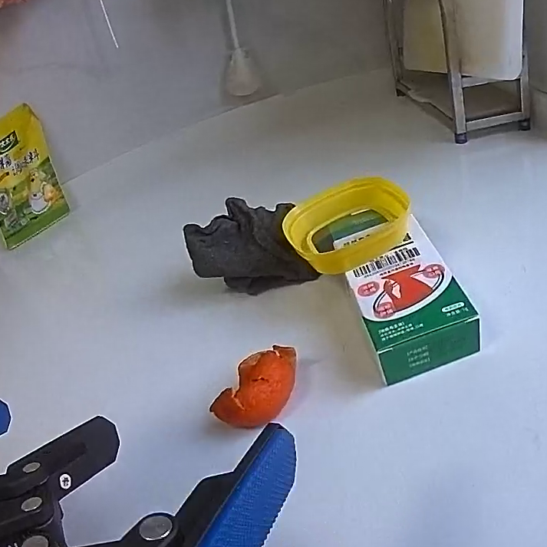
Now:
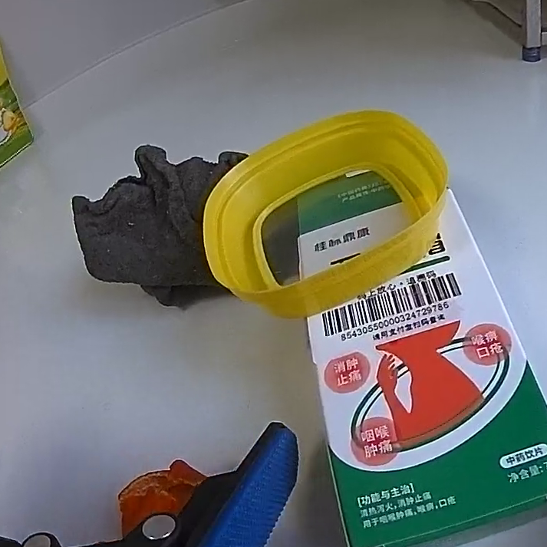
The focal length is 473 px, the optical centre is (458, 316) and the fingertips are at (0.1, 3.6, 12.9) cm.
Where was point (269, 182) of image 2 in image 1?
[314, 216]
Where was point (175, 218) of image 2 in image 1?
[257, 236]
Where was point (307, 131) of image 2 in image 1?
[332, 189]
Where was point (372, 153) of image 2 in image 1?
[368, 200]
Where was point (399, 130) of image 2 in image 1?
[383, 185]
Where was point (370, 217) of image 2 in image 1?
[370, 230]
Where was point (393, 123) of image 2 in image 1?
[380, 182]
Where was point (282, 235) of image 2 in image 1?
[324, 242]
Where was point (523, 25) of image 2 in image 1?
[453, 118]
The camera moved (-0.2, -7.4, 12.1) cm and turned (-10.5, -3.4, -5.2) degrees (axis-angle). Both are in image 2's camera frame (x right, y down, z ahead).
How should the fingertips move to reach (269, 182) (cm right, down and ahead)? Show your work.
Same point in image 1: (314, 216)
Lens distortion: noticeable, but triangulation still works here
Corrected for the turn = (314, 216) rotated by (10.5, 3.4, 5.2) degrees = (351, 111)
Shift in x = 351 - 269 = 82 px
Pixels from centre = 351 - 458 = -107 px
Depth = (focal length · move right - pixels from centre · move ahead) / shift = (473 · (-0.2) - (-107) · 12.1) / 82 = (-94.6 - (-1294.7)) / 82 = 1200.1 / 82 = 14.6 cm
Right of the camera ≈ -6.4 cm
Down from the camera ≈ -4.5 cm
Offset = (right, down, depth) - fingertips = (-6.4, -4.5, 14.6) - (0.1, 3.6, 12.9) = (-6.5, -8.1, 1.7) cm
Is that point where the fingertips would close? no
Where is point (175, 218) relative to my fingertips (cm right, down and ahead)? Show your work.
Same point in image 1: (257, 236)
Lens distortion: too large to triangulate
Estimated depth ≈ 14.3 cm
Right of the camera ≈ -10.0 cm
Down from the camera ≈ -3.5 cm
Offset = (right, down, depth) - fingertips = (-10.0, -3.5, 14.3) - (0.1, 3.6, 12.9) = (-10.1, -7.1, 1.4) cm
Is that point where the fingertips would close? no
